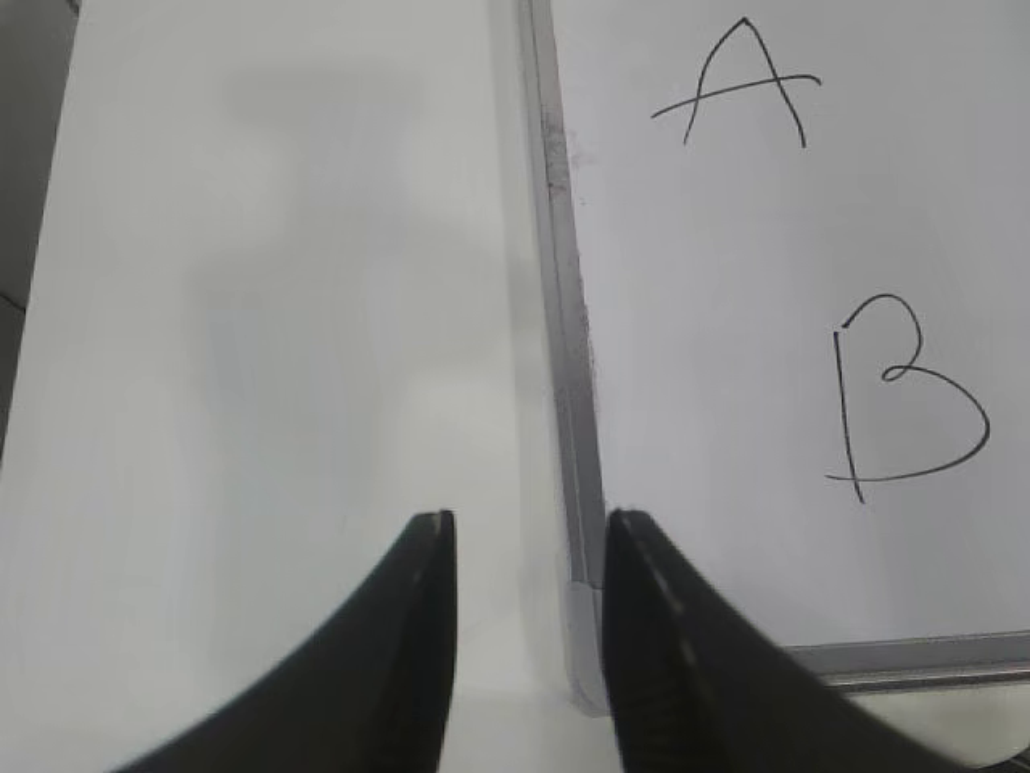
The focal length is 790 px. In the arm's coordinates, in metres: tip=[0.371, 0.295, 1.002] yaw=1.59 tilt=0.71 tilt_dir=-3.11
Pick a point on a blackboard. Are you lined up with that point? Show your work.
Blackboard: at (575, 371)
Where the gripper would land if lowered vertically: (527, 617)
Gap right in the picture ≈ 0.023 m
Gap up in the picture ≈ 0.114 m
Picture right, in the arm's axes = (cos(yaw), sin(yaw)) = (cos(1.59), sin(1.59)) = (-0.019, 1.000)
Picture up, in the arm's axes = (-sin(yaw), cos(yaw)) = (-1.000, -0.019)
Move = gap right * picture right + gap up * picture up = 0.023 * (-0.019, 1.000) + 0.114 * (-1.000, -0.019) = (-0.114, 0.021) m
New position = tip + move = (0.371, 0.295) + (-0.114, 0.021) = (0.257, 0.316) m
Length of the move = sqrt((-0.114)^2 + 0.021^2) = 0.116 m
Lined up (within 0.02 m)? 0.116 >= 0.02, so no
